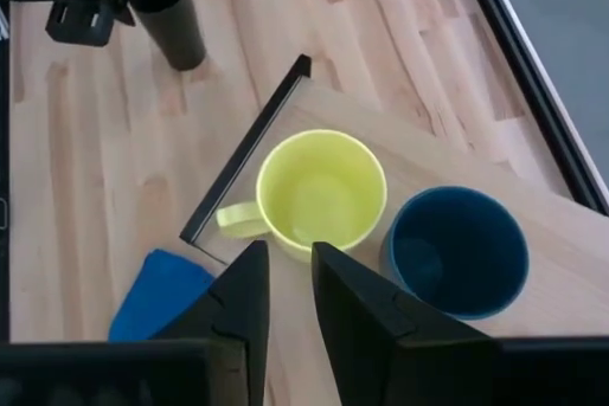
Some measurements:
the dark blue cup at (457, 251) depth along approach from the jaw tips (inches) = 6
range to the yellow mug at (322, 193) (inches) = 13
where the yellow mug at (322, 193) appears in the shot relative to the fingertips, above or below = above
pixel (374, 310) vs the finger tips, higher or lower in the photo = lower
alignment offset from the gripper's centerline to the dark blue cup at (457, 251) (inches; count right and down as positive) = 5, 3
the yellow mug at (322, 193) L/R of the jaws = right
